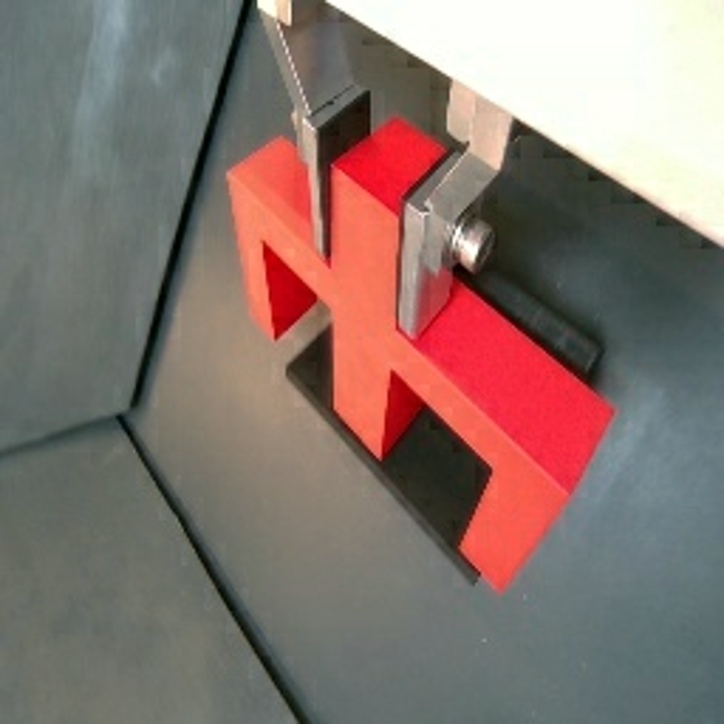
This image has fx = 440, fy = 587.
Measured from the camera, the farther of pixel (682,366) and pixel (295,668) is pixel (295,668).
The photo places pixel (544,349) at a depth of 15.5 cm.
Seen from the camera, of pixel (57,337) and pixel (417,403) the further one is pixel (57,337).
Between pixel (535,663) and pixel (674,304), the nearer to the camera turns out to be pixel (674,304).
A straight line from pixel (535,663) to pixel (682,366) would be 11.7 cm long.
